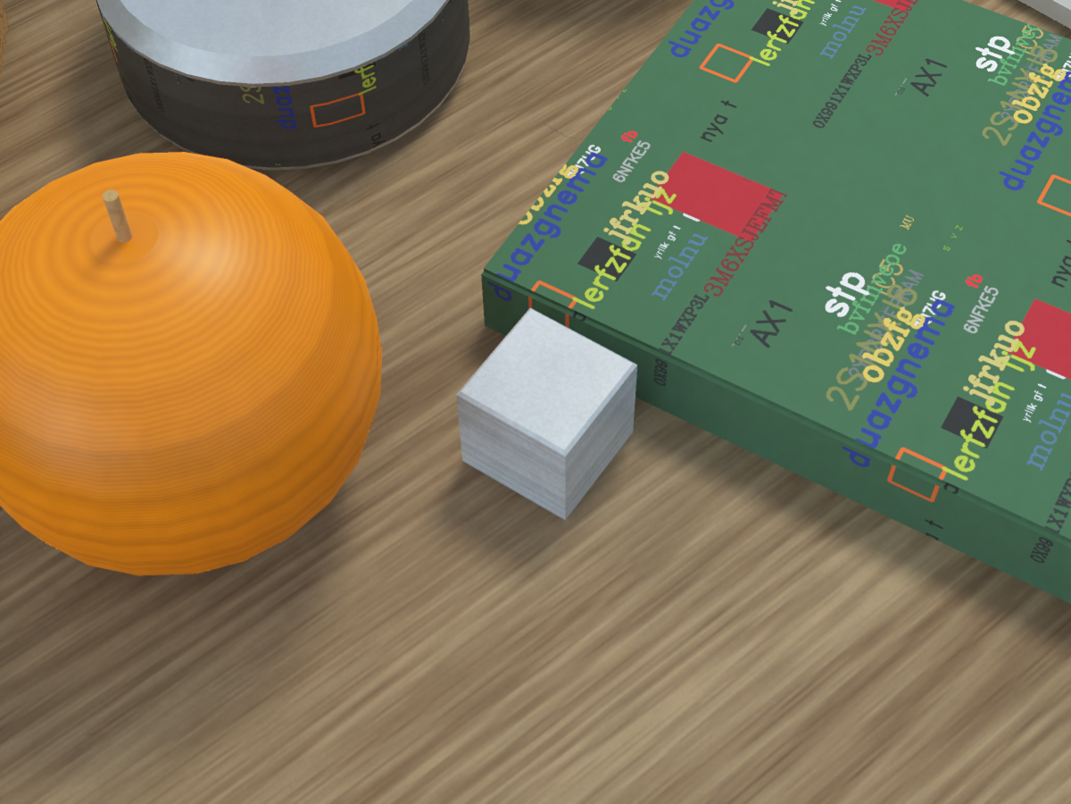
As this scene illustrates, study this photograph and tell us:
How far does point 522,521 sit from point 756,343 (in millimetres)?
58

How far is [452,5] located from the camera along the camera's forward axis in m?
0.36

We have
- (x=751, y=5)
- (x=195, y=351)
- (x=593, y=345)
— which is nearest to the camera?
(x=195, y=351)

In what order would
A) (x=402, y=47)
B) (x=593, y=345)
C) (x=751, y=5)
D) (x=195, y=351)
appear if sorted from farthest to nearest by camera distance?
(x=751, y=5)
(x=402, y=47)
(x=593, y=345)
(x=195, y=351)

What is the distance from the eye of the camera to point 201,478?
260mm

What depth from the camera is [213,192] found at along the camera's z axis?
27.1 cm

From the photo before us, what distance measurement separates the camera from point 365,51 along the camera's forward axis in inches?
13.45

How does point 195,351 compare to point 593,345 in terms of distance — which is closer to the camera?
point 195,351

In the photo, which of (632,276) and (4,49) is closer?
(632,276)

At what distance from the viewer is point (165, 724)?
0.29 meters

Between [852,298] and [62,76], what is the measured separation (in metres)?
0.20

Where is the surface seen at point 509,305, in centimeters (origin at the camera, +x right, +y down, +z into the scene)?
(-0.5, -2.0, 32.9)

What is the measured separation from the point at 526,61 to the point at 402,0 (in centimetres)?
4.7

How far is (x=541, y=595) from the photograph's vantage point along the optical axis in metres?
0.30

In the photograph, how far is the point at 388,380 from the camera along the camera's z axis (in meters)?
0.33

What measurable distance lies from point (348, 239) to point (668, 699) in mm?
129

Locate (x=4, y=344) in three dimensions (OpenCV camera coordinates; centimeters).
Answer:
(-8.6, -0.9, 25.8)

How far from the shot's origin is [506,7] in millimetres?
396

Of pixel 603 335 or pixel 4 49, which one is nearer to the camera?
pixel 603 335

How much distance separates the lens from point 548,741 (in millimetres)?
287

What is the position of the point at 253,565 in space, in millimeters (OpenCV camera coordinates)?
(-55, 32, 308)

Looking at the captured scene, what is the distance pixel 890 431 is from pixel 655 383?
0.05m

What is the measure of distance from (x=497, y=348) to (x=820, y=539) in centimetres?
7.3
